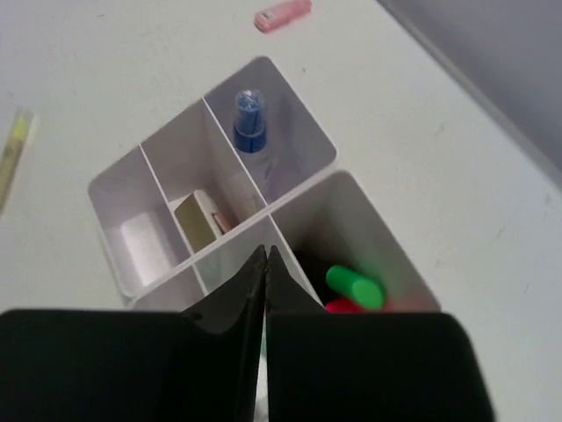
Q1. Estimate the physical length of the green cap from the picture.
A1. 4.0 cm.

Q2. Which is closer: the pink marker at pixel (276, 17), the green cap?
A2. The green cap.

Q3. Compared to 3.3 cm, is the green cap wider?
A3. No.

